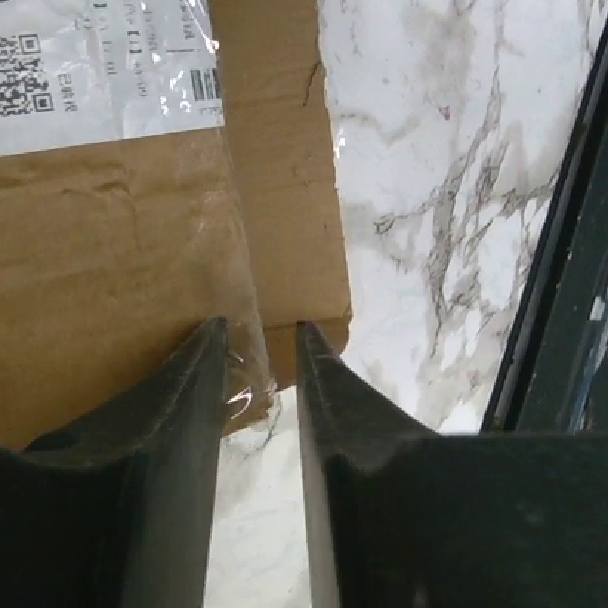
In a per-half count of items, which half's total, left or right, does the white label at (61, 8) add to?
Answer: Left
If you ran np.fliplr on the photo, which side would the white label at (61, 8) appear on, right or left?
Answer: Right
